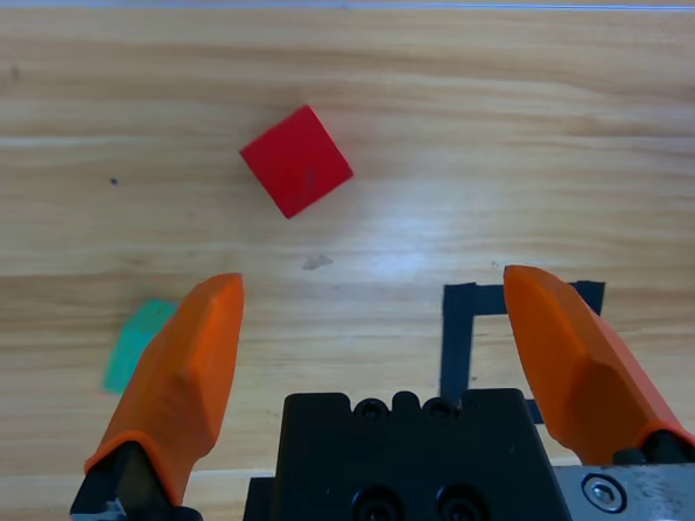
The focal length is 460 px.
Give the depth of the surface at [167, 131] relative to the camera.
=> approx. 248 millimeters
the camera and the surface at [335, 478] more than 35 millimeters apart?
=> yep
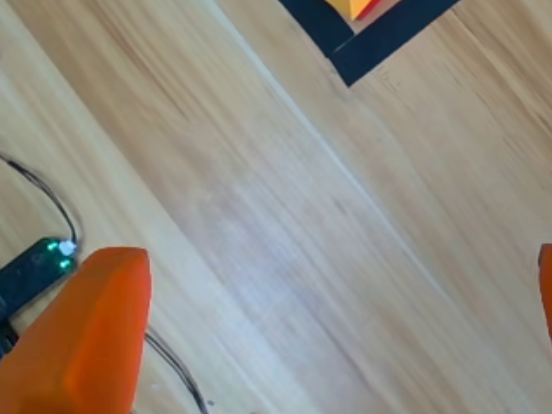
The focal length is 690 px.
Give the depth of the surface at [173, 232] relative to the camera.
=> approx. 379 millimeters
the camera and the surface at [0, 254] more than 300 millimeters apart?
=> yep
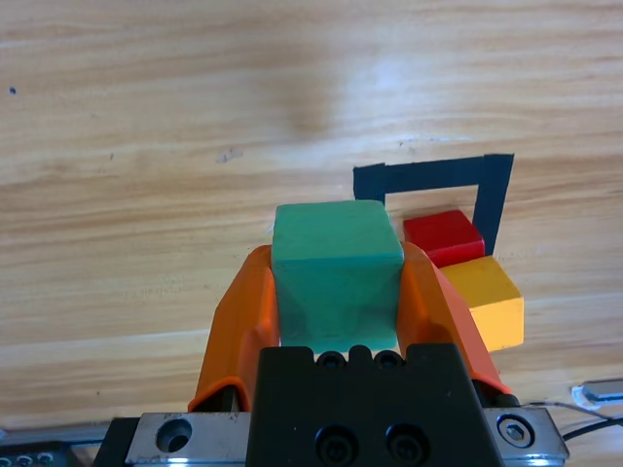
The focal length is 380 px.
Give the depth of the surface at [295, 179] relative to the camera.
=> approx. 246 millimeters
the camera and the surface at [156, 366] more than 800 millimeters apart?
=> nope
